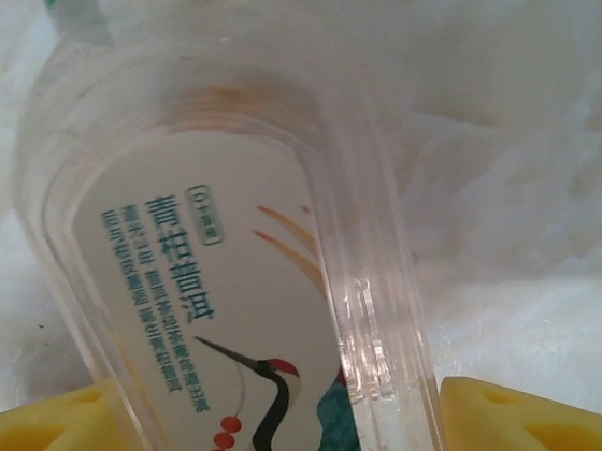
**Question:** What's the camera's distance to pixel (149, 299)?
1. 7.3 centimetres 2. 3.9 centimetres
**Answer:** 1

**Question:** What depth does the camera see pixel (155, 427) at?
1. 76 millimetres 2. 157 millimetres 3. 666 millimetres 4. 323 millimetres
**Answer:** 1

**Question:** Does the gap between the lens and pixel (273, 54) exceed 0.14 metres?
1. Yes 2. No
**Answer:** 2

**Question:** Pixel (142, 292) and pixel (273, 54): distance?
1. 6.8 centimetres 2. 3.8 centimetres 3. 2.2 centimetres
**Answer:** 1

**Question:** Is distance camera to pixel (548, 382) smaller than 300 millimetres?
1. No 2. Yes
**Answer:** 2

